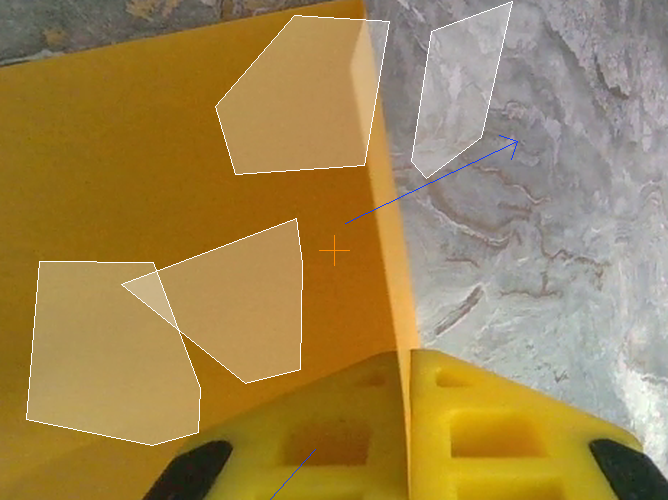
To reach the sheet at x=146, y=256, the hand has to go left.
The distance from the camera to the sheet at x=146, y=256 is 4 in.
